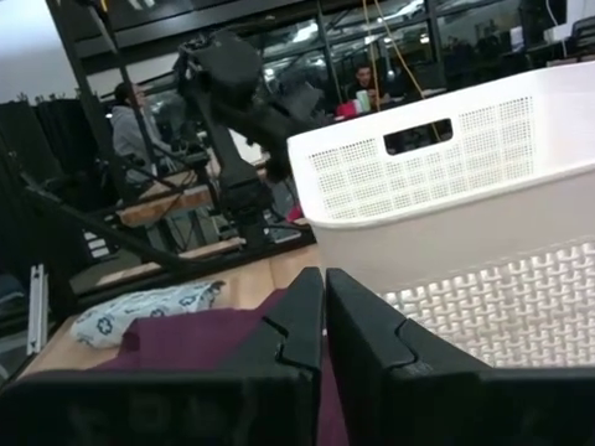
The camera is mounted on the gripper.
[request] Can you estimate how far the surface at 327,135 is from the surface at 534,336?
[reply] about 34.4 cm
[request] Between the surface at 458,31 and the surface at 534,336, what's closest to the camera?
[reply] the surface at 534,336
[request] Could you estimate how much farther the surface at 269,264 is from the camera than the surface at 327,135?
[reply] about 24.1 cm
